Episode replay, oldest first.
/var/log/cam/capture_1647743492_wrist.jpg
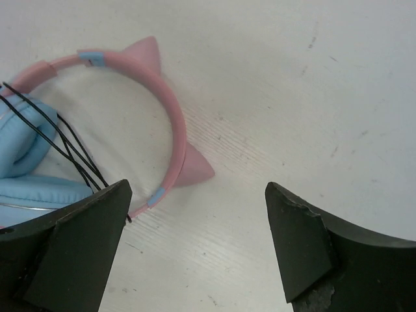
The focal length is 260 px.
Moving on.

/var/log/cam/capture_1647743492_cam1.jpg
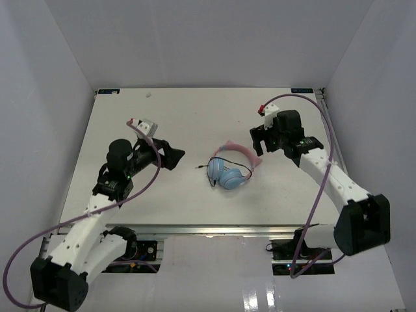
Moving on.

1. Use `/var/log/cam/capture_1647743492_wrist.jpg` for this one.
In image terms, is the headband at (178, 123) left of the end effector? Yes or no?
Yes
